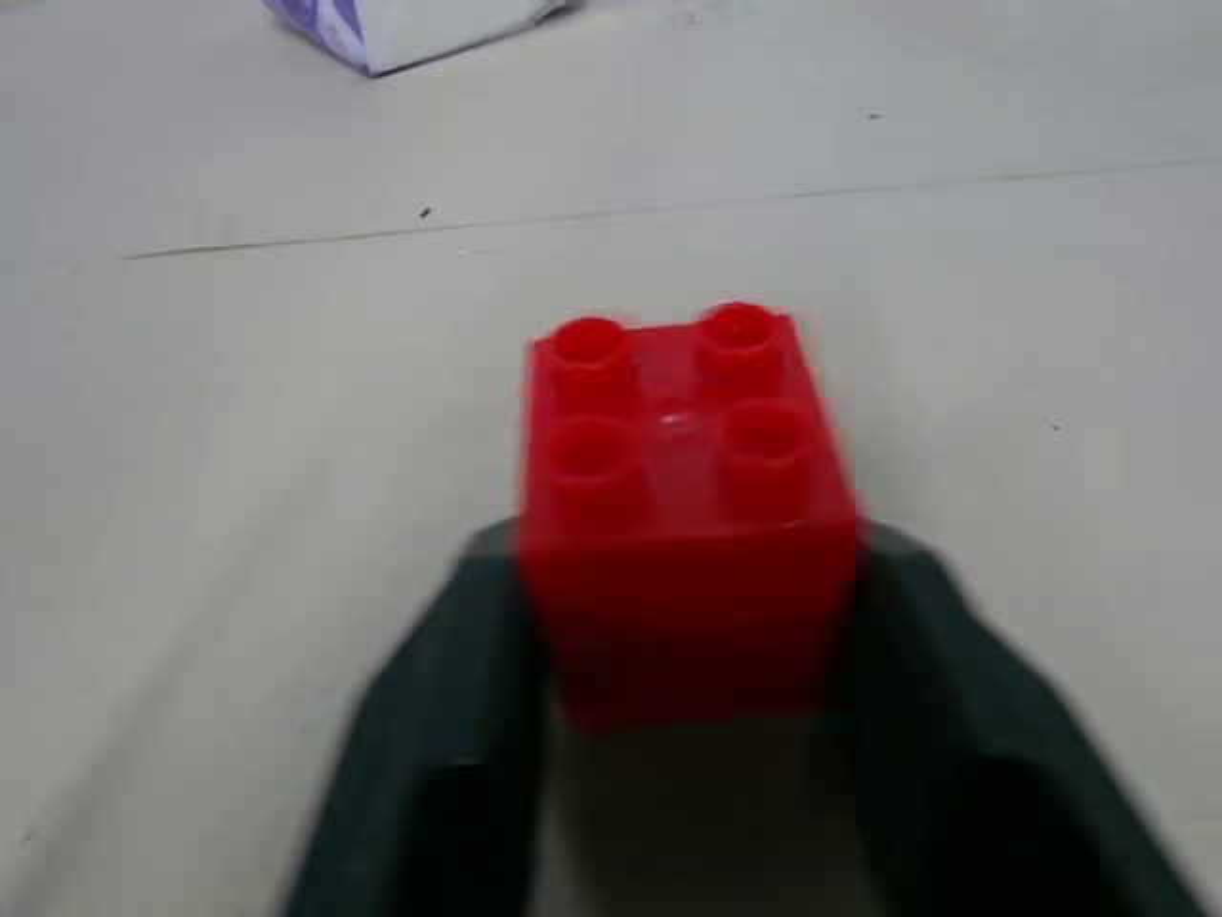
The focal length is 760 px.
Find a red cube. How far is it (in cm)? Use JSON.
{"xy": [690, 524], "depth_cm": 6.8}
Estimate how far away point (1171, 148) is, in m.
0.176
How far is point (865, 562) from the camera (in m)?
0.073
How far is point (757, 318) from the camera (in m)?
0.084
